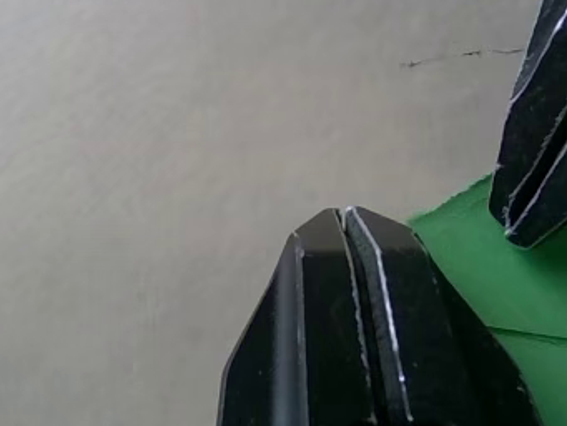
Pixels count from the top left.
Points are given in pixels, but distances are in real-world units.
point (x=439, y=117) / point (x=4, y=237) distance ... 3.1 in
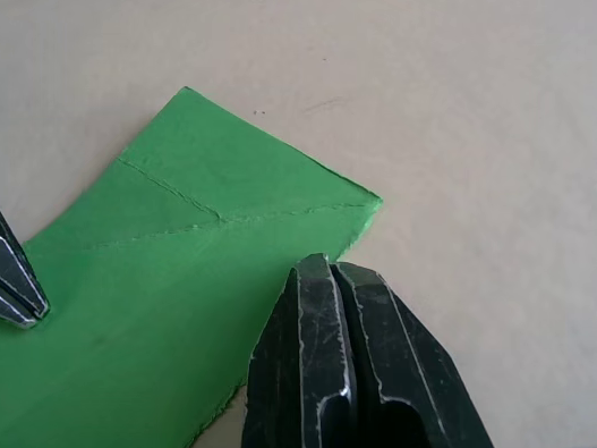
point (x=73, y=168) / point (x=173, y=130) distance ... 1.4 in
